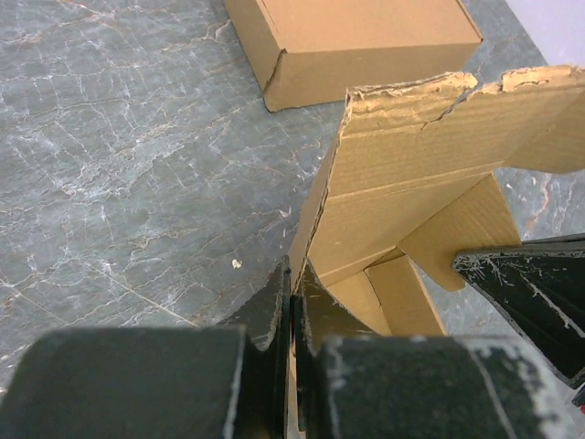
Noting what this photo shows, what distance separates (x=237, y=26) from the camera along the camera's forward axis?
0.364m

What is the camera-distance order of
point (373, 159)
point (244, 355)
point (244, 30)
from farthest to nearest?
point (244, 30) > point (373, 159) > point (244, 355)

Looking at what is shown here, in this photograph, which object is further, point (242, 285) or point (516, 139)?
point (242, 285)

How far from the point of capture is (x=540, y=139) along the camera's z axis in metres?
0.156

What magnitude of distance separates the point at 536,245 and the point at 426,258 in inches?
2.57

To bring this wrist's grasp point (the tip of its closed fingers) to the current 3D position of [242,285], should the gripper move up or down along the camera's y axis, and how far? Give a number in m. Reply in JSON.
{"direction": "down", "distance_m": 0.032}

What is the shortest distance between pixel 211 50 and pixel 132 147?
135 mm

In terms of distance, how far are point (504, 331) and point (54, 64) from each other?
1.552ft

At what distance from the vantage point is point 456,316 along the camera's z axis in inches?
13.18

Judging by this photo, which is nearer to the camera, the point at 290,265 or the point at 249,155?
the point at 290,265

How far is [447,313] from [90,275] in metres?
0.301

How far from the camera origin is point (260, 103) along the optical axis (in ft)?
1.149

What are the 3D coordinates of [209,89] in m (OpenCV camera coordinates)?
(-0.084, -0.124, 0.338)

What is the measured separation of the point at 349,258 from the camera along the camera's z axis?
225mm

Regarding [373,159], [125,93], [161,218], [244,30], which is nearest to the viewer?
[373,159]

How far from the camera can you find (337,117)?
0.376 m

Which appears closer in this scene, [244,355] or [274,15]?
[244,355]

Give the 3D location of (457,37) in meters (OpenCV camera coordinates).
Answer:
(0.175, -0.202, 0.390)

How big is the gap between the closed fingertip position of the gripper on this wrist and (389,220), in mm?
65

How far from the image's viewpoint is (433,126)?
114 mm

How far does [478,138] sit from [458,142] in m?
0.010

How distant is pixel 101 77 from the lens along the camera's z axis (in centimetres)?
30.7

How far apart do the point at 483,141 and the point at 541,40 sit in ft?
1.962

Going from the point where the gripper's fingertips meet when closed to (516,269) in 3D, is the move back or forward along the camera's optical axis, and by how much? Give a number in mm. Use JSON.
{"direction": "forward", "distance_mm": 29}

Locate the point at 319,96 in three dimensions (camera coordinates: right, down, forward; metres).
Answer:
(0.021, -0.125, 0.361)

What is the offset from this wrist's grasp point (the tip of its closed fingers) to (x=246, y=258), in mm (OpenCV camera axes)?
(-40, 11, 142)

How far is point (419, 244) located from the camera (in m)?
0.227
